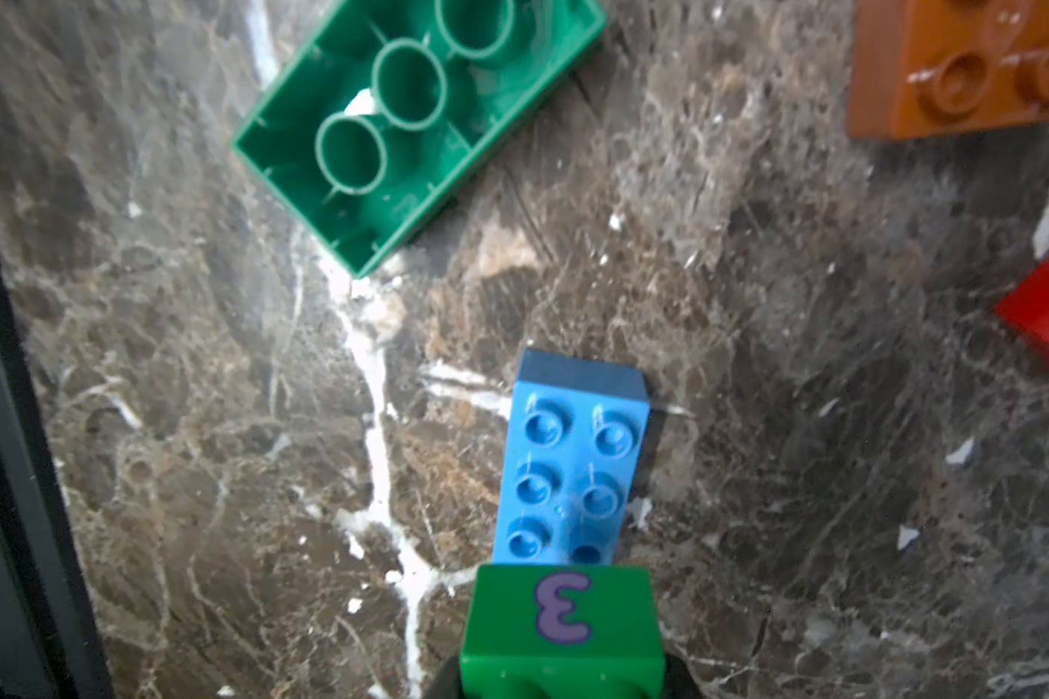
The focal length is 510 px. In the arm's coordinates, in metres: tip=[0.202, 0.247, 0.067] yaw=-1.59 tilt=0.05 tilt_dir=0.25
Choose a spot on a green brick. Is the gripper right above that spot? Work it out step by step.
Green brick: at (560, 669)
Going straight down, the gripper lands at: (559, 674)
Offset right in the picture ≈ 0.001 m
Offset up in the picture ≈ 0.017 m
Picture right, in the arm's axes = (cos(yaw), sin(yaw)) = (cos(-1.59), sin(-1.59)) = (-0.019, -1.000)
Picture up, in the arm's axes = (-sin(yaw), cos(yaw)) = (1.000, -0.019)
Move = offset right × picture right + offset up × picture up = 0.001 × (-0.019, -1.000) + 0.017 × (1.000, -0.019) = (0.017, -0.001) m
Target = tip + move = (0.202, 0.247) + (0.017, -0.001) = (0.219, 0.246) m
Distance to move = √(0.017² + (-0.001)²) = 0.017 m
Lined up (within 0.02 m)? 0.017 < 0.02, so yes
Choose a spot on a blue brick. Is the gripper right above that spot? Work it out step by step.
Blue brick: at (581, 403)
Going straight down, the gripper lands at: (559, 674)
Offset right in the picture ≈ 0.004 m
Offset up in the picture ≈ 0.033 m
Picture right, in the arm's axes = (cos(yaw), sin(yaw)) = (cos(-1.59), sin(-1.59)) = (-0.019, -1.000)
Picture up, in the arm's axes = (-sin(yaw), cos(yaw)) = (1.000, -0.019)
Move = offset right × picture right + offset up × picture up = 0.004 × (-0.019, -1.000) + 0.033 × (1.000, -0.019) = (0.033, -0.005) m
Target = tip + move = (0.202, 0.247) + (0.033, -0.005) = (0.235, 0.242) m
Distance to move = √(0.033² + (-0.005)²) = 0.033 m
Lined up (within 0.02 m)? 0.033 ≥ 0.02, so no
